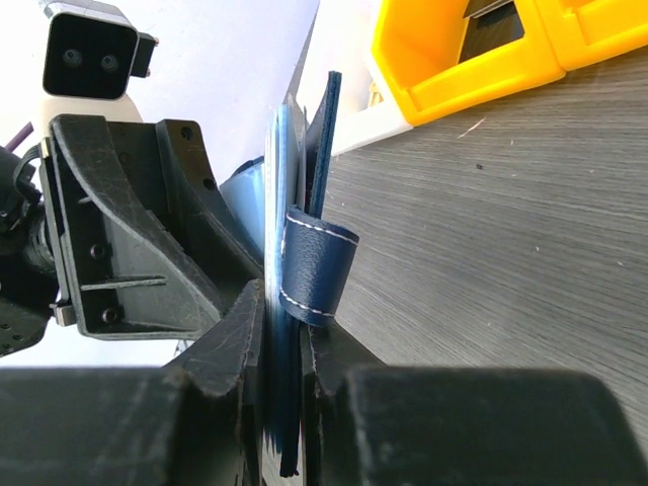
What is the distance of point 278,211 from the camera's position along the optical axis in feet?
0.36

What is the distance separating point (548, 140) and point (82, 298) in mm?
273

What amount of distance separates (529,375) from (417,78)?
33.4 centimetres

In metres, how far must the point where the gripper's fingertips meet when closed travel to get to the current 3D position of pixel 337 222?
0.31

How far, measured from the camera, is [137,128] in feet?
0.69

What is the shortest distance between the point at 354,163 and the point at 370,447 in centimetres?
43.7

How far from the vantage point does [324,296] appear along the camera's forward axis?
9.7 centimetres

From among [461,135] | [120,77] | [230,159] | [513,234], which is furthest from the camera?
[230,159]

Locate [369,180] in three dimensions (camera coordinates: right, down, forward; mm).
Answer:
(43, -60, 428)

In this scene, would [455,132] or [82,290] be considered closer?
[82,290]

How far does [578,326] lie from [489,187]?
0.11 metres

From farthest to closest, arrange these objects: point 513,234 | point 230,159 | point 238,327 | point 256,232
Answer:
point 230,159 → point 513,234 → point 256,232 → point 238,327

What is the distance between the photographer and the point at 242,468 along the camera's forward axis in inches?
2.90

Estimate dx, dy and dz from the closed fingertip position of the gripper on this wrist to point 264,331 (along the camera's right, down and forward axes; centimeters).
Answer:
(-0.1, 0.4, -4.3)

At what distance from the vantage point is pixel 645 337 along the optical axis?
20.6 cm

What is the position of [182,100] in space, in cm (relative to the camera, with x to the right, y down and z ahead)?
(-22.8, -22.9, 68.9)

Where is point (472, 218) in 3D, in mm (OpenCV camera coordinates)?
(101, -17, 308)

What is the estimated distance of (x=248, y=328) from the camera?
10.0 cm

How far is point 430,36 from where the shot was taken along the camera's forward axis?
0.34m

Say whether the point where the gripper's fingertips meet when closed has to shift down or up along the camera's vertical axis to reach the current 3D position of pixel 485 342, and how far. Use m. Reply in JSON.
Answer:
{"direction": "down", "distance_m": 0.043}

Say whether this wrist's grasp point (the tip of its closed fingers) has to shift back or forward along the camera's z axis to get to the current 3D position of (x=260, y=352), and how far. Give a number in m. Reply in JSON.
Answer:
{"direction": "back", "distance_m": 0.053}

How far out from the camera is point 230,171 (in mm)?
752

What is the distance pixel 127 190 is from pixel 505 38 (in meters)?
0.28

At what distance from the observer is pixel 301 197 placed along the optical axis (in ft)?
0.38

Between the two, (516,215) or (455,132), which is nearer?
(516,215)

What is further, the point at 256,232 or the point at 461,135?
the point at 461,135

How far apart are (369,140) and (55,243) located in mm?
274
